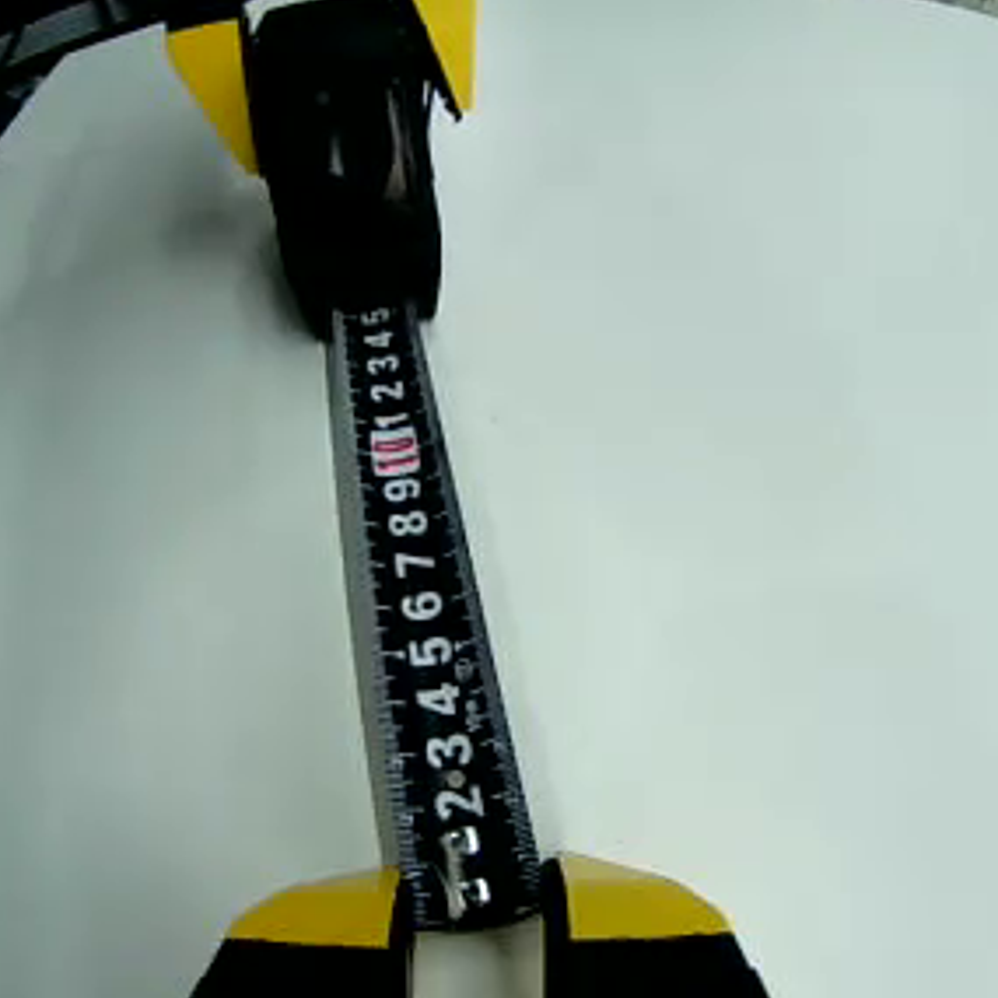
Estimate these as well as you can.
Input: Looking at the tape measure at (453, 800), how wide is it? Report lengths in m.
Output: 0.024 meters
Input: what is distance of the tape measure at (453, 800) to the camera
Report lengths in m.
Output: 0.119 meters
